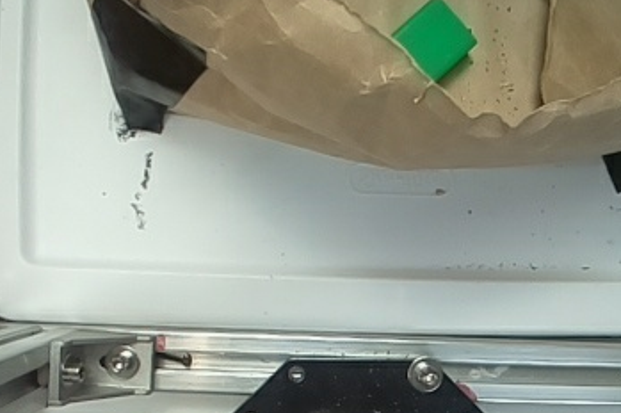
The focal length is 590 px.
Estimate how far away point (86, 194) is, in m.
0.287
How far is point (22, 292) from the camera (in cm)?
28.5
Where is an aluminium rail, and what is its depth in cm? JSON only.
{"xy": [474, 371], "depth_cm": 28.6}
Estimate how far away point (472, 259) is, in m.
0.288
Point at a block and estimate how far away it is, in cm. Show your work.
Location: (436, 34)
Edge pixels: (413, 13), (459, 63)
Size in pixels = √((459 − 413)² + (63 − 13)²) = 68 px
Physical size ≈ 3.1 cm
Distance from the camera = focal length × physical size ÷ size in pixels = 590 × 3.1 ÷ 68 = 26.9 cm
